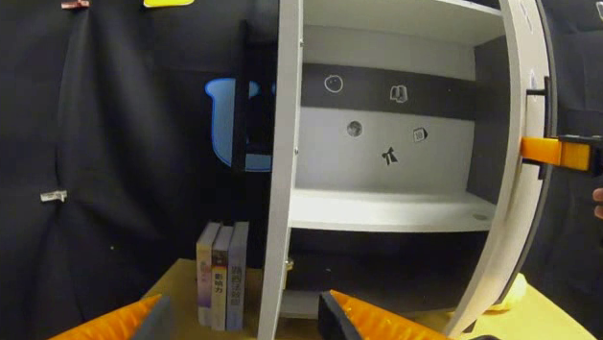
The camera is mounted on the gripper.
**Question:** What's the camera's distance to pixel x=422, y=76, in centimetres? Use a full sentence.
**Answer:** The z-distance from the camera to pixel x=422, y=76 is 71.9 centimetres.

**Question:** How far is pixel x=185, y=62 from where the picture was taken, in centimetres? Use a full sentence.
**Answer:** The camera sees pixel x=185, y=62 at a depth of 85.6 centimetres.

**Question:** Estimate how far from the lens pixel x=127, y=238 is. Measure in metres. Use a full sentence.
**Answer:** The camera is separated from pixel x=127, y=238 by 0.910 metres.

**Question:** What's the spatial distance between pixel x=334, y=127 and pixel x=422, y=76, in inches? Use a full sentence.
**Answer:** The Euclidean distance from pixel x=334, y=127 to pixel x=422, y=76 measures 11.1 inches.

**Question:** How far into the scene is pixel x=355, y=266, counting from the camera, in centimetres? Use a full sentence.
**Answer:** The camera sees pixel x=355, y=266 at a depth of 71.6 centimetres.

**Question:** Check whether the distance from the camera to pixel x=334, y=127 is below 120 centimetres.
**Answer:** Yes

